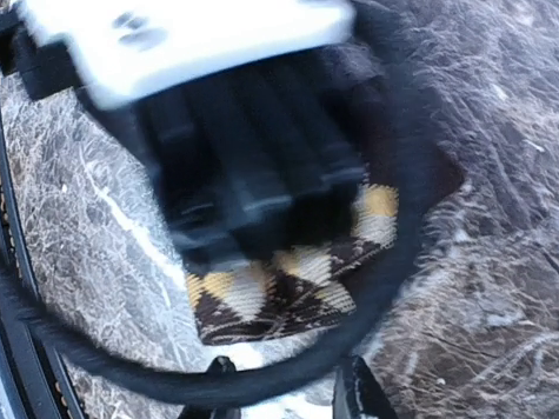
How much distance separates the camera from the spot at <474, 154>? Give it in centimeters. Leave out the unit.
15.8
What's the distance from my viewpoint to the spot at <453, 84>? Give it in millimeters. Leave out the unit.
168
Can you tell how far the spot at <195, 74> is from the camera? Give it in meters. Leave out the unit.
0.048
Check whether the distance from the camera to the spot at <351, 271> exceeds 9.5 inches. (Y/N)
N
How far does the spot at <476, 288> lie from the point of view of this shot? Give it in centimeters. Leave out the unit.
14.5
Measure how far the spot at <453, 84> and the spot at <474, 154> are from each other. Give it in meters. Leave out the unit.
0.036
